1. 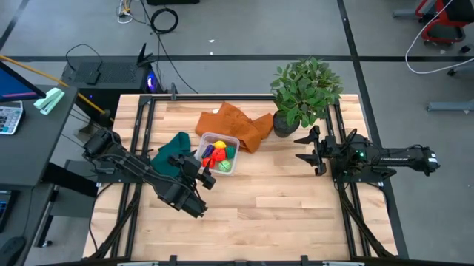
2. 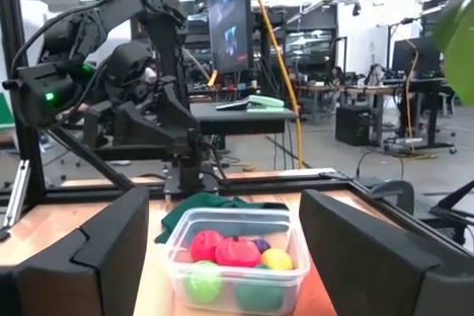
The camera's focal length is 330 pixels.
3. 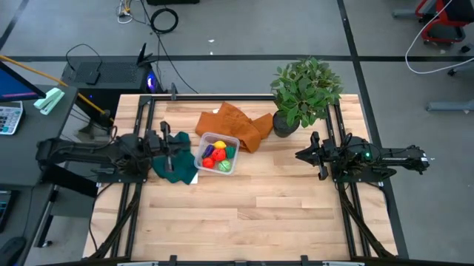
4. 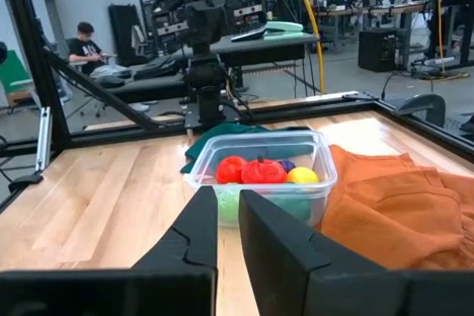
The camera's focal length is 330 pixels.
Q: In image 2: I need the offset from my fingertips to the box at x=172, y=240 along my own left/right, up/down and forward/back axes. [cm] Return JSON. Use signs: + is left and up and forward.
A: {"left_cm": 3.5, "up_cm": -20.3, "forward_cm": 25.7}
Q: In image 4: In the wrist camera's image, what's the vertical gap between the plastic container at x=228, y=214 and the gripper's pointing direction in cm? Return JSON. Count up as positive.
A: {"up_cm": -15.8}
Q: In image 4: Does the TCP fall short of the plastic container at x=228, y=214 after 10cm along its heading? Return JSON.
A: {"result": true}
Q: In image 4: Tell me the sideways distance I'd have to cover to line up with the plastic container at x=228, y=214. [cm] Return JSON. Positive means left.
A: {"left_cm": -3.3}
